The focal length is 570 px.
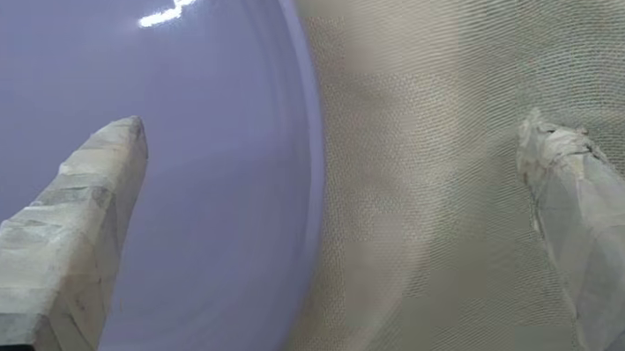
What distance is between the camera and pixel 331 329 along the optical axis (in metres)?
0.162

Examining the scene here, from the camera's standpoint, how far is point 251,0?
0.139 m

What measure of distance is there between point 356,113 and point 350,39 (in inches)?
0.75

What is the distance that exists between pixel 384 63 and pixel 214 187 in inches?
2.27

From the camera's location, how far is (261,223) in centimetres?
15.3

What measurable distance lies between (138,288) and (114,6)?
0.085m

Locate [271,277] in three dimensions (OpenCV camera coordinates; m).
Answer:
(-0.012, 0.028, 0.156)

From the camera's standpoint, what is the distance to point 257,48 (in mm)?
142

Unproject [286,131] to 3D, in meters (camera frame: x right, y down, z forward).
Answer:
(-0.007, -0.011, 0.145)

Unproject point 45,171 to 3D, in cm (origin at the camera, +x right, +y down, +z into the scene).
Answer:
(-8.7, -0.1, 18.1)

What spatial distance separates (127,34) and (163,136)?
3.0cm

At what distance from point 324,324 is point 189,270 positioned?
43 millimetres

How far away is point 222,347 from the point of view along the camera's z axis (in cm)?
16.5

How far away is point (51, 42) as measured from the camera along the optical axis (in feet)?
0.544

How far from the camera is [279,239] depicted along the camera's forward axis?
0.500ft

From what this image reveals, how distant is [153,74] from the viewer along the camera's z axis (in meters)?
0.157

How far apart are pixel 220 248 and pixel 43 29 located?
84mm

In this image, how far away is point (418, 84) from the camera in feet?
0.473

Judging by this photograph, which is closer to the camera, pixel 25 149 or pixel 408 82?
pixel 408 82
